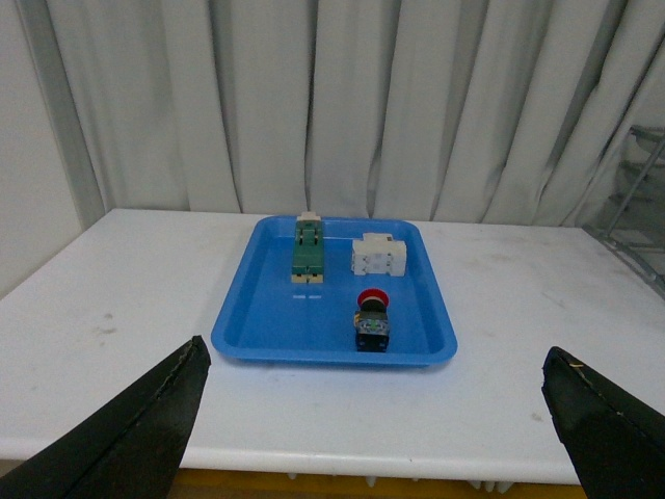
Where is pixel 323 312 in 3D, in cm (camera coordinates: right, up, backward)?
(-1.1, -7.2, -53.3)

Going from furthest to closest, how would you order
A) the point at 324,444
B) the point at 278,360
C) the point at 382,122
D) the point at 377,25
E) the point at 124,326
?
1. the point at 382,122
2. the point at 377,25
3. the point at 124,326
4. the point at 278,360
5. the point at 324,444

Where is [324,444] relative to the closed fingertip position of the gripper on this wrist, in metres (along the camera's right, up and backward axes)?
(-0.015, -0.148, -0.270)

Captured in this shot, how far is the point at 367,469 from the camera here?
1.182 ft

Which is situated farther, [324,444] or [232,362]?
[232,362]

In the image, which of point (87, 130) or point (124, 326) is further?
point (87, 130)

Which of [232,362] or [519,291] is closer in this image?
[232,362]

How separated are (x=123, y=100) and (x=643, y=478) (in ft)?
2.40

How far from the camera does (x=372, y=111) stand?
627mm

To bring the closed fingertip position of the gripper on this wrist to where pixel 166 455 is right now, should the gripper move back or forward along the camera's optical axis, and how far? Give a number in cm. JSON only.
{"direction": "back", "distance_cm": 2.0}

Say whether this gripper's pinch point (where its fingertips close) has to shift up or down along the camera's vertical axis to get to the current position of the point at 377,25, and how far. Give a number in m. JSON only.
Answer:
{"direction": "up", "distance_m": 0.336}

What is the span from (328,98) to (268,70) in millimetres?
96

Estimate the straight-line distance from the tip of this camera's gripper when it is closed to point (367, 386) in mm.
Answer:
350

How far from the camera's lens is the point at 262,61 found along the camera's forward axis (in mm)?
596

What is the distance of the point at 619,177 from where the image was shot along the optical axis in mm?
689

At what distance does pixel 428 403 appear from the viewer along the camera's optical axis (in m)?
0.41

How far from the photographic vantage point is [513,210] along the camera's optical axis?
0.74m

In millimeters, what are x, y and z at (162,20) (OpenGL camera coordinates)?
(-237, 329, -574)

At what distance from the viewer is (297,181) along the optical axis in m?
0.71

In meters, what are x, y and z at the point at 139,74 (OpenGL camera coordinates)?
(-0.287, 0.271, -0.615)

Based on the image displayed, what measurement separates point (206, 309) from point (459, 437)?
13.03 inches

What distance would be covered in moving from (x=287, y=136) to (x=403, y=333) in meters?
0.36

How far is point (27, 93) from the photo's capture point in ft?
1.86

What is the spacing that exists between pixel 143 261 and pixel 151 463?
23.66 inches

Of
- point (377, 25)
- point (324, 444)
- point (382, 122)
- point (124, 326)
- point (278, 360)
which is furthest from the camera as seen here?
point (382, 122)

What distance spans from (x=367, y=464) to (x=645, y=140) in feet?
2.11

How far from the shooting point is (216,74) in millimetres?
615
